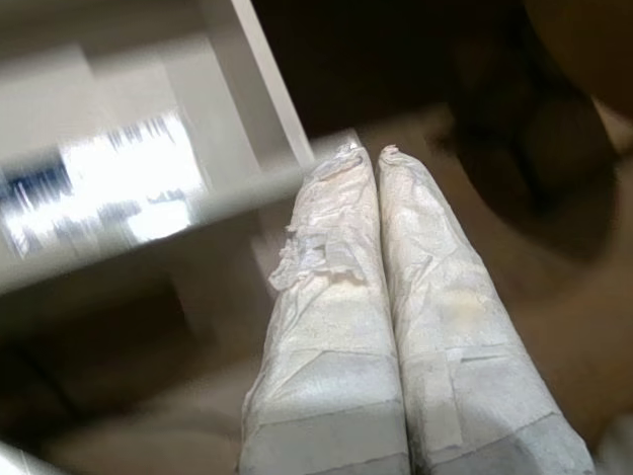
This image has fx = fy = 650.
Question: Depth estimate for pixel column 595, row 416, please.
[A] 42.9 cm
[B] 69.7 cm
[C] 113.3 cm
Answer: C

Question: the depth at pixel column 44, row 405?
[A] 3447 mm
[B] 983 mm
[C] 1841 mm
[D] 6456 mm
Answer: B

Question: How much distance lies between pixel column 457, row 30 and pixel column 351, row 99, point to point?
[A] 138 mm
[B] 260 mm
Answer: B

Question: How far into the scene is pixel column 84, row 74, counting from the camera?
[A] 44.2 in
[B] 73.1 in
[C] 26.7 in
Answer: C

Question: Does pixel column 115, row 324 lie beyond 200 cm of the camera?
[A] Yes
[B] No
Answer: B

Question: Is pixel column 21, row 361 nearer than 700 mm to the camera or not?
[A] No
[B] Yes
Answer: A

